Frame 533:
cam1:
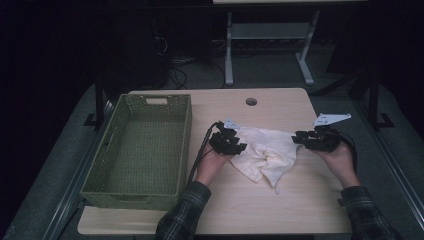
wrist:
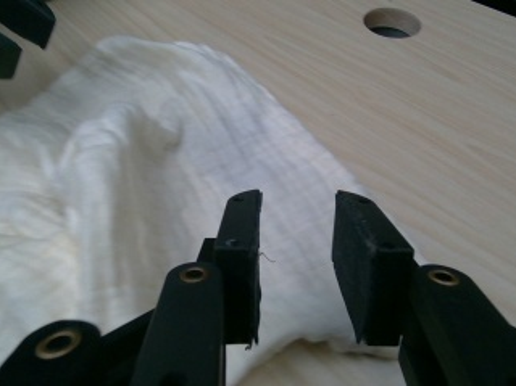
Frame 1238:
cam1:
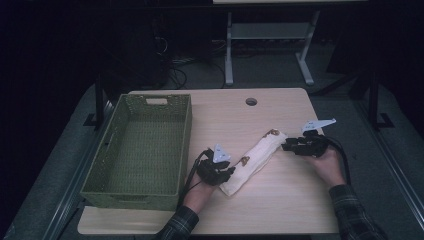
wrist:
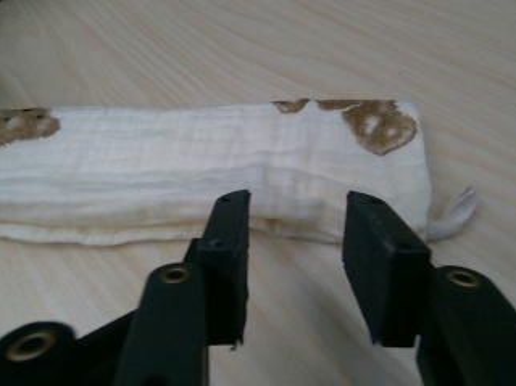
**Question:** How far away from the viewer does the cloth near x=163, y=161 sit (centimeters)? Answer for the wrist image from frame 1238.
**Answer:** 16 cm

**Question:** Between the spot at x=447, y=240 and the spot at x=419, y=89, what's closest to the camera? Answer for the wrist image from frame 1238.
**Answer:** the spot at x=447, y=240

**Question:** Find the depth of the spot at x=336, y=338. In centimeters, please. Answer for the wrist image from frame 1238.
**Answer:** 12 cm

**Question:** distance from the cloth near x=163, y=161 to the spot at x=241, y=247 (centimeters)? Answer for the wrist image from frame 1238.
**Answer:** 10 cm

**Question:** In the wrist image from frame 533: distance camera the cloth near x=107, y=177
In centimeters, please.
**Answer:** 18 cm

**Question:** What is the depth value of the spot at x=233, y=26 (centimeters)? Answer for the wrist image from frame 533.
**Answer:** 30 cm

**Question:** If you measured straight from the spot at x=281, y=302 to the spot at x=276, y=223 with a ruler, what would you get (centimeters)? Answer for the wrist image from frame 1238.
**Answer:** 3 cm

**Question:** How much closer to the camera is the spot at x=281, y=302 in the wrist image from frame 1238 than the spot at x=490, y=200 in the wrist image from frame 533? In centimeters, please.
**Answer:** 7 cm

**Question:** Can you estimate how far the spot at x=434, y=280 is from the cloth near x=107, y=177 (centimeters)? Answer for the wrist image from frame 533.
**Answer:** 16 cm

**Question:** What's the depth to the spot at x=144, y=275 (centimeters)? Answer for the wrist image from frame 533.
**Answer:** 17 cm

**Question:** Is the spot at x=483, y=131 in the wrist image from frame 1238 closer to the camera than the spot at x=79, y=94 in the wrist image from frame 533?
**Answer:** yes

